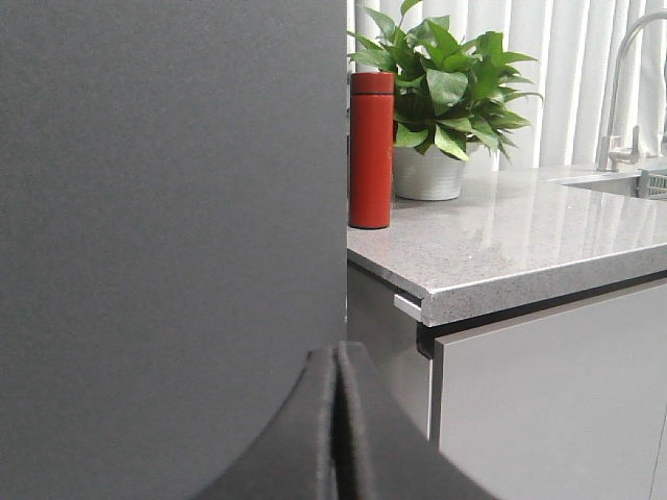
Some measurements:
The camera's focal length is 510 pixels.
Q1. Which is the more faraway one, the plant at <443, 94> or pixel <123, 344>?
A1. plant at <443, 94>

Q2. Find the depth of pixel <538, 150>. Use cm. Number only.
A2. 150.6

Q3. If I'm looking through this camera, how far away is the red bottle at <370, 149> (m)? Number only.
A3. 0.749

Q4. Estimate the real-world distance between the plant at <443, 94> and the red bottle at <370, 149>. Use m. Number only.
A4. 0.197

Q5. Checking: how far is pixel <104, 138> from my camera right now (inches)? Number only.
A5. 12.9

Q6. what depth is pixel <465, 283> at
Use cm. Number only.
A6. 57.0

